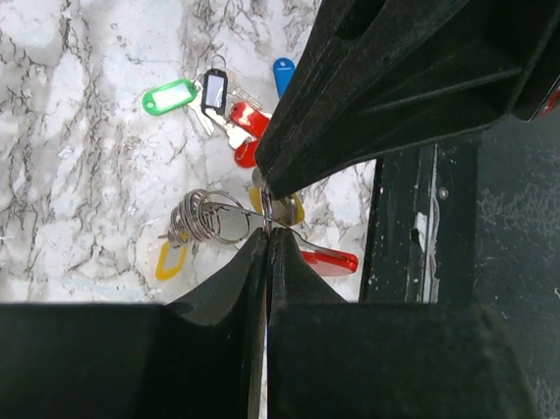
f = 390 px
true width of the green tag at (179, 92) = 2.2cm
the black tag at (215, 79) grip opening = 2.1cm
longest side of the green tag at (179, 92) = 4.8cm
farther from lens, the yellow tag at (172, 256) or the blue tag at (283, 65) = The blue tag
